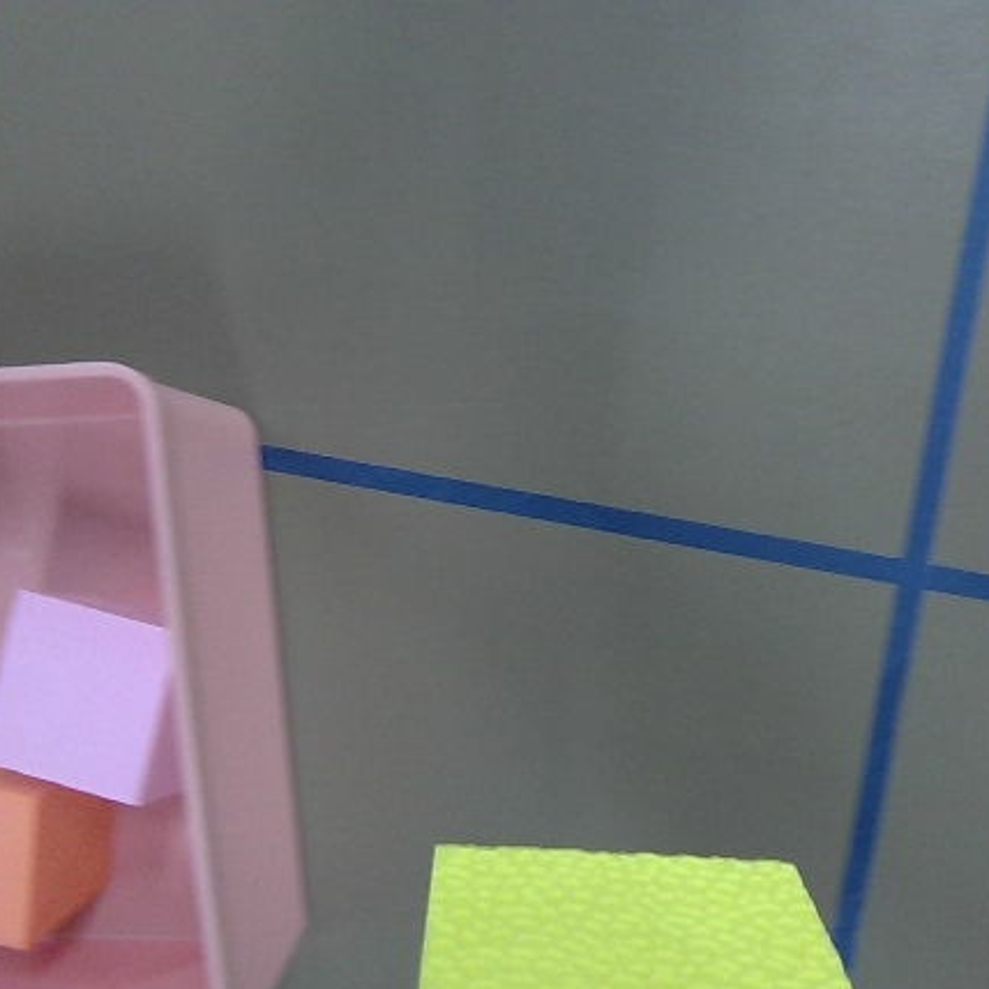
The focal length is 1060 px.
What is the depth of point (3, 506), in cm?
44.5
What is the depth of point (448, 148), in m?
0.409
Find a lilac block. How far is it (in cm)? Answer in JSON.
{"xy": [81, 692], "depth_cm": 38.3}
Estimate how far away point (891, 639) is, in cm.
40.6
